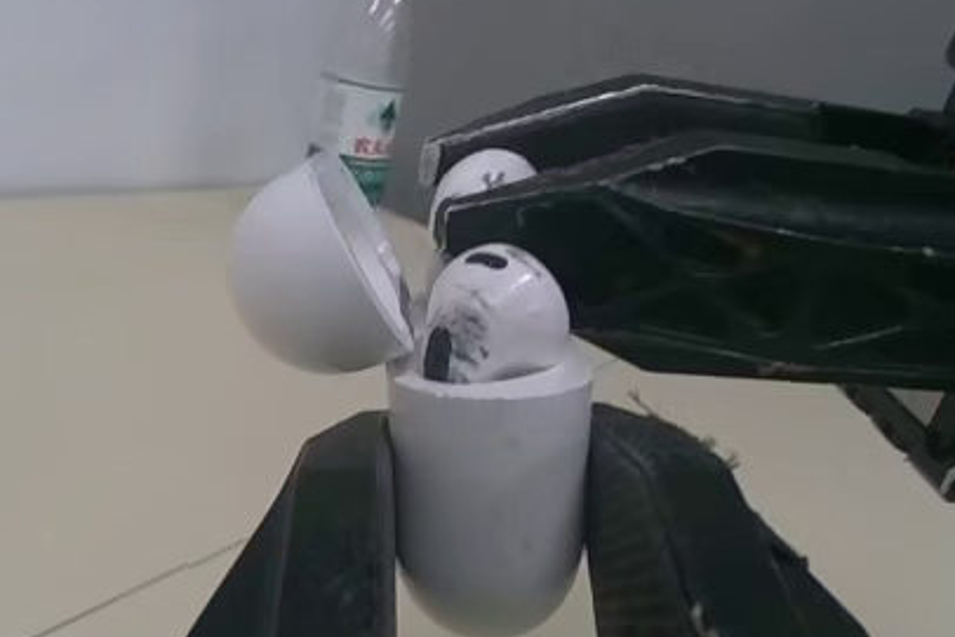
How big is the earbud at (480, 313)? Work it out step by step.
True size ≈ 1.3 cm
Edges: (426, 313), (568, 313)
Size in pixels = 568 - 426 = 142 px
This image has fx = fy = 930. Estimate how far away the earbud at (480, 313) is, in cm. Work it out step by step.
Depth = focal length · true size / size in pixels = 930 · 1.3 / 142 = 8.5 cm
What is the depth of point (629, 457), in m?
0.081
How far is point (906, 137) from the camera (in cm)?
12.1
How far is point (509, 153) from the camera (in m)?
0.098
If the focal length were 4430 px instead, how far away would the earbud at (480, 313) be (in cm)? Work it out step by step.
Depth = focal length · true size / size in pixels = 4430 · 1.3 / 142 = 40.6 cm
